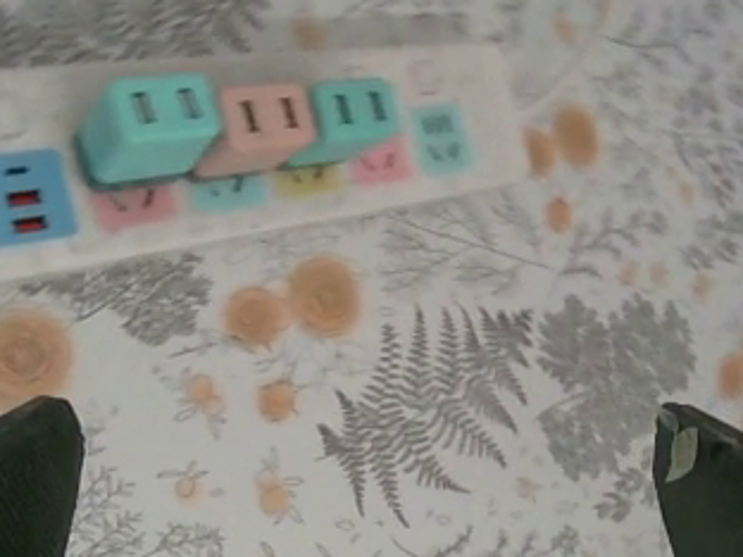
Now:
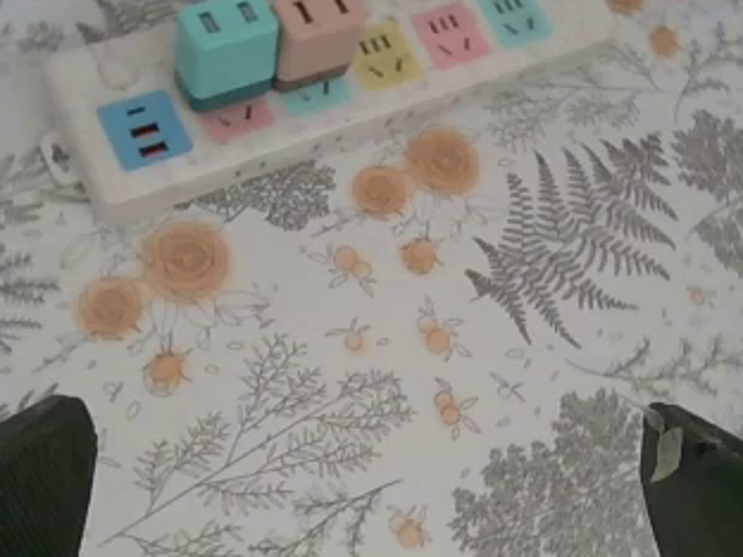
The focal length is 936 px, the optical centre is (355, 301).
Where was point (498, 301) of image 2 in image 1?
[343, 464]
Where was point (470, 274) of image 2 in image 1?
[322, 430]
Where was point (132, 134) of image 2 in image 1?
[7, 200]
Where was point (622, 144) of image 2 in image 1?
[497, 315]
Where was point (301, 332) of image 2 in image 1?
[131, 467]
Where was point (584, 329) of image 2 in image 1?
[416, 508]
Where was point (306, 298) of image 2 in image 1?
[145, 428]
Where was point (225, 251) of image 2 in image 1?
[68, 355]
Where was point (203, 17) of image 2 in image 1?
[137, 98]
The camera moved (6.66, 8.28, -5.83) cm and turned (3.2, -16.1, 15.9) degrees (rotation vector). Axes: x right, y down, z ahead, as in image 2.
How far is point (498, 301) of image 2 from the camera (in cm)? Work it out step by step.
Same point in image 1: (343, 464)
Lens distortion: small
With the camera's turn undone = (343, 464) rotated by (-3.2, 16.1, -15.9) degrees = (667, 486)
Disparity in y = 486 - 301 = 185 px
Pixels from centre = 486 - 301 = 185 px
Depth = (focal length * move down - pixels from centre * move ahead) / disparity = (936 * 8.28 - 185 * (-5.83)) / 185 = (7750.08 - (-1078.55)) / 185 = 8828.63 / 185 = 47.7 cm
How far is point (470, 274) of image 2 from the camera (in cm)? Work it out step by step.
Same point in image 1: (322, 430)
Lens distortion: small
With the camera's turn undone = (322, 430) rotated by (-3.2, 16.1, -15.9) degrees = (634, 456)
Disparity in y = 456 - 274 = 182 px
Pixels from centre = 456 - 301 = 155 px
Depth = (focal length * move down - pixels from centre * move ahead) / disparity = (936 * 8.28 - 155 * (-5.83)) / 182 = (7750.08 - (-903.65)) / 182 = 8653.73 / 182 = 47.5 cm
